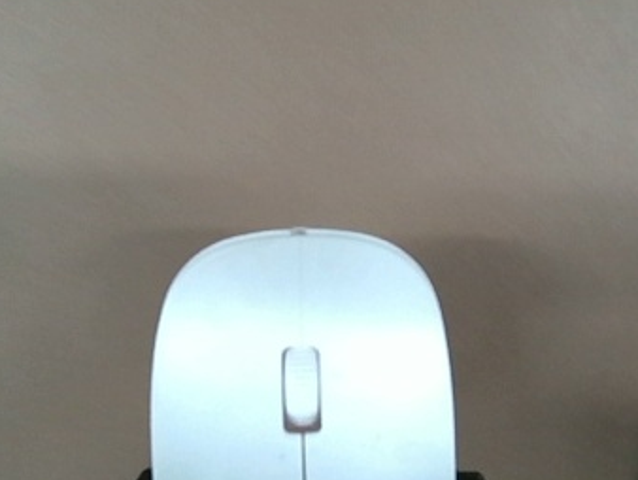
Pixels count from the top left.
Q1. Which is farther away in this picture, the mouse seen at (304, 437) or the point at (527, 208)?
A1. point at (527, 208)

